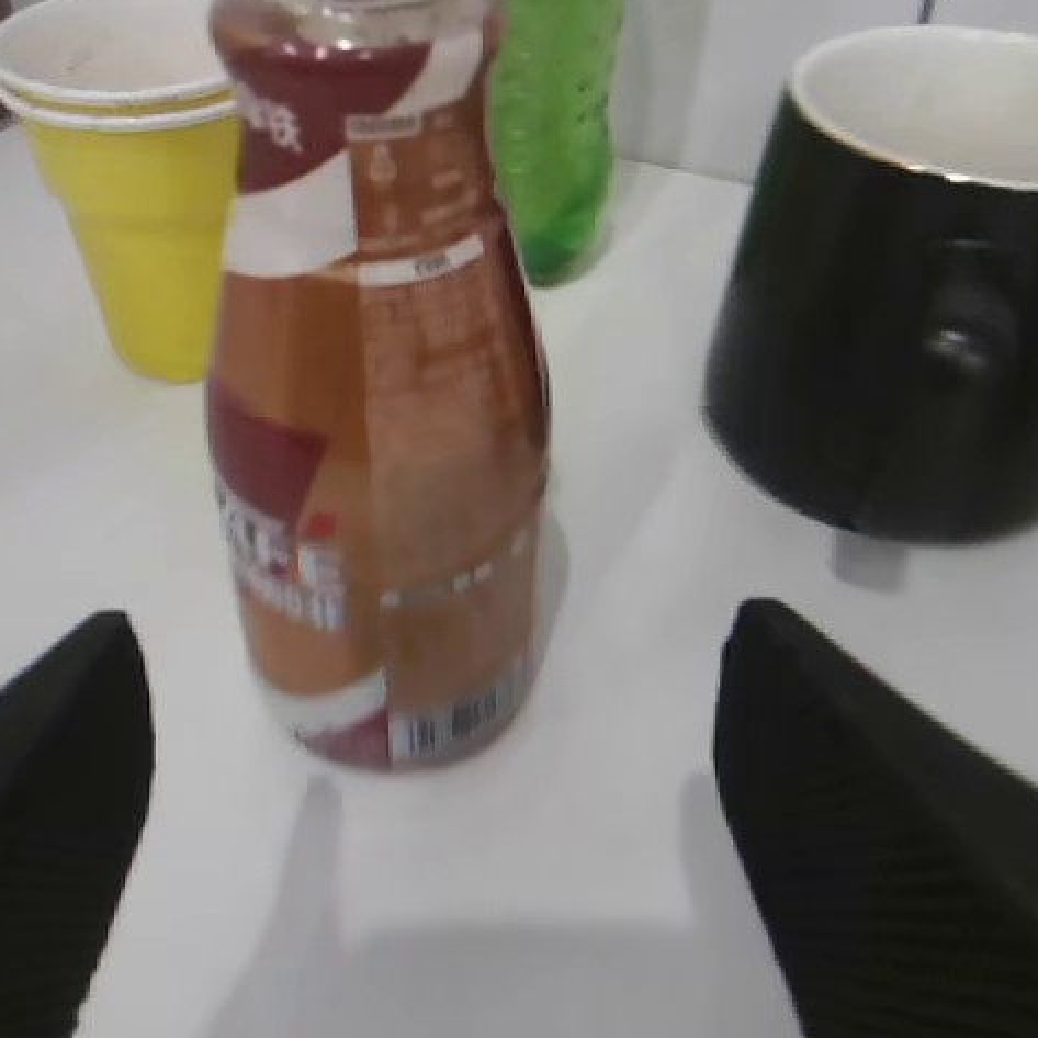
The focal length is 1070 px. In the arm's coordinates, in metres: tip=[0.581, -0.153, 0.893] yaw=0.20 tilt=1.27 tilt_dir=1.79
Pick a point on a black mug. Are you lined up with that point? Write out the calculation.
Black mug: at (927, 330)
Where the gripper would land if it went straight down: (458, 939)
Offset right in the picture ≈ 0.088 m
Offset up in the picture ≈ 0.087 m
Picture right, in the arm's axes = (cos(yaw), sin(yaw)) = (cos(0.20), sin(0.20)) = (0.980, 0.199)
Picture up, in the arm's axes = (-sin(yaw), cos(yaw)) = (-0.199, 0.980)
Move = offset right × picture right + offset up × picture up = 0.088 × (0.980, 0.199) + 0.087 × (-0.199, 0.980) = (0.069, 0.103) m
Target = tip + move = (0.581, -0.153) + (0.069, 0.103) = (0.650, -0.050) m
Length of the move = √(0.069² + 0.103²) = 0.124 m
Lined up (within 0.02 m)? 0.124 ≥ 0.02, so no
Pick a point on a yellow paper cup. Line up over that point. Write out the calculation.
Yellow paper cup: at (137, 170)
Where the gripper would land if it went straight down: (458, 939)
Offset right in the picture ≈ -0.066 m
Offset up in the picture ≈ 0.155 m
Picture right, in the arm's axes = (cos(yaw), sin(yaw)) = (cos(0.20), sin(0.20)) = (0.980, 0.199)
Picture up, in the arm's axes = (-sin(yaw), cos(yaw)) = (-0.199, 0.980)
Move = offset right × picture right + offset up × picture up = -0.066 × (0.980, 0.199) + 0.155 × (-0.199, 0.980) = (-0.096, 0.139) m
Target = tip + move = (0.581, -0.153) + (-0.096, 0.139) = (0.485, -0.014) m
Length of the move = √((-0.096)² + 0.139²) = 0.169 m
Lined up to begin with (within 0.02 m)? 0.169 ≥ 0.02, so no
